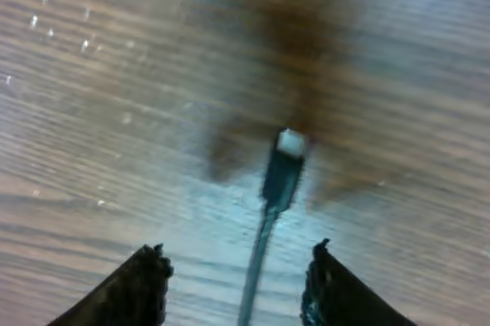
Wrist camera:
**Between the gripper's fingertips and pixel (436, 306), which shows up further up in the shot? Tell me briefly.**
In the shot, the gripper's fingertips appear further up.

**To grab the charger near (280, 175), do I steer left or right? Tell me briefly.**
Right.

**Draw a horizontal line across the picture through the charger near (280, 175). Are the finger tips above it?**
No.

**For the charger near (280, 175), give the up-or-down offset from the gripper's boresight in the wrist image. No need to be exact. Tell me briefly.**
2 cm up in the wrist view.

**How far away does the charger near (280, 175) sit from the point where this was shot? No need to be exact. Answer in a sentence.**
It's about 11 cm away.

